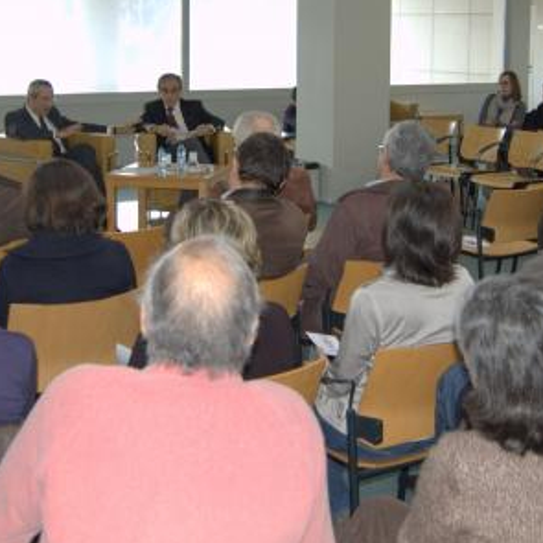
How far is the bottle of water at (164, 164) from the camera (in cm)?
846.1
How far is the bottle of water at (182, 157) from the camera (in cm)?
848.4
